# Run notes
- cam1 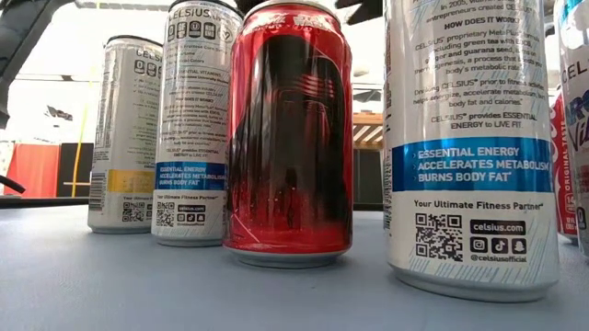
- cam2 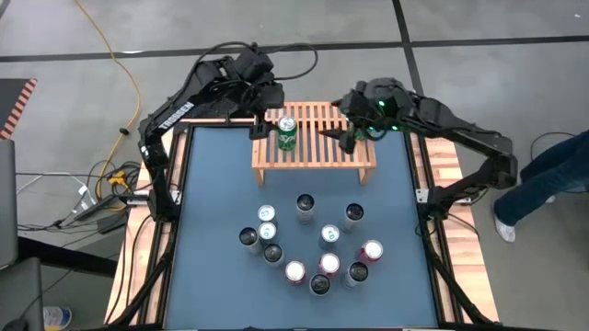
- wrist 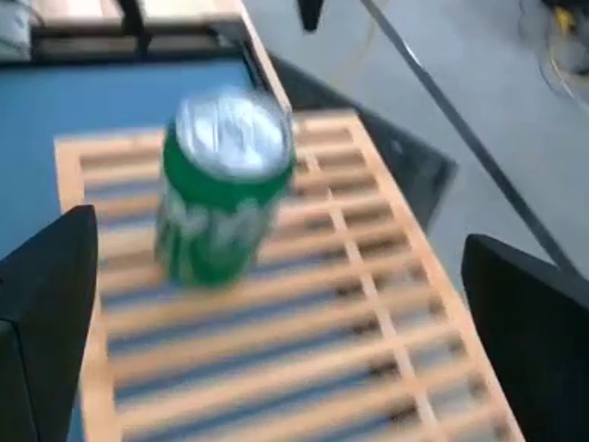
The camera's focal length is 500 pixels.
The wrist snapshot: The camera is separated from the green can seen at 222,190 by 231 mm.
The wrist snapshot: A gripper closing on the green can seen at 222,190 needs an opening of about 61 mm.
